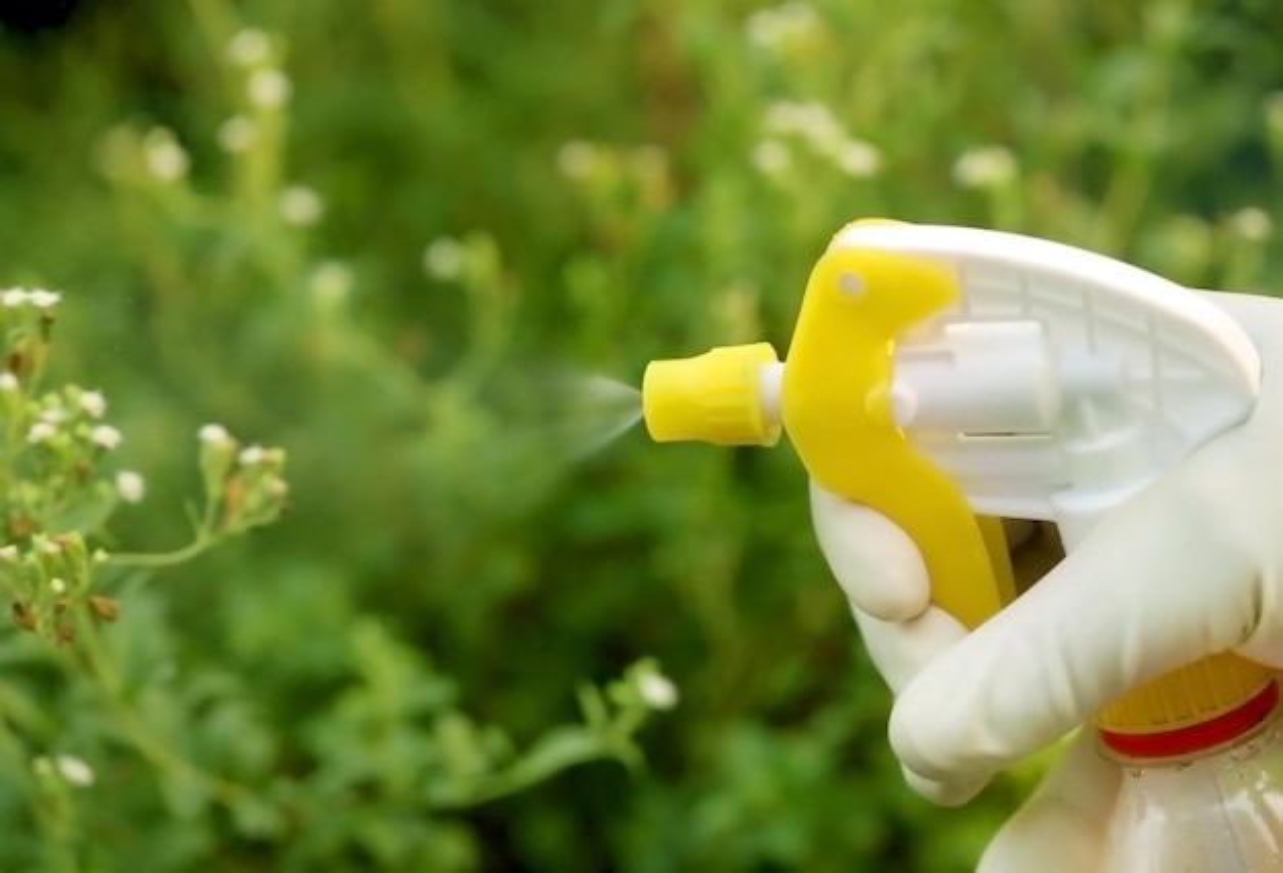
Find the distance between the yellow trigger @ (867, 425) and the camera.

Looking through the camera, the yellow trigger @ (867, 425) is about 0.451 meters away.

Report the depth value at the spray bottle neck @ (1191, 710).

In camera coordinates, the spray bottle neck @ (1191, 710) has a depth of 0.460 meters.

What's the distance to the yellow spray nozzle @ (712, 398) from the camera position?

The camera is separated from the yellow spray nozzle @ (712, 398) by 0.466 meters.

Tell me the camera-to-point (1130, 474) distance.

Point (1130, 474) appears at a camera distance of 0.442 meters.

